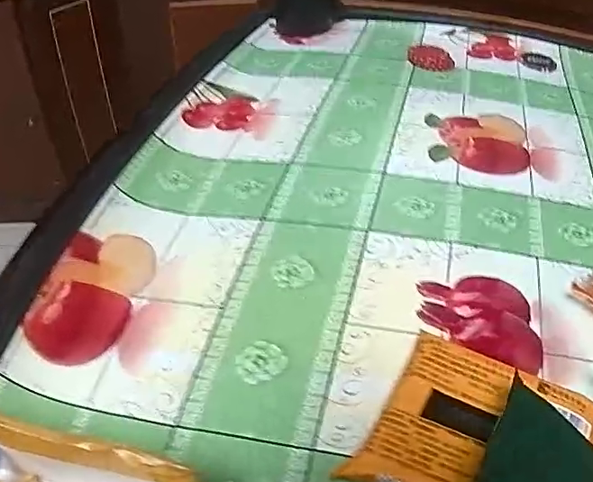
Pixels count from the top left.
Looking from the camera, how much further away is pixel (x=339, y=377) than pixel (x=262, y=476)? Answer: 1.3 inches.
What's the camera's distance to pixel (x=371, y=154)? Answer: 14.3 inches.
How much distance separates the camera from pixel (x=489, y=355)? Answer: 9.4 inches.
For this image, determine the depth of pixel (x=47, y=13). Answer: 45.8 inches.
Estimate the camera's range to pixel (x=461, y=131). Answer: 15.2 inches.
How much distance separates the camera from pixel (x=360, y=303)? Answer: 10.5 inches.
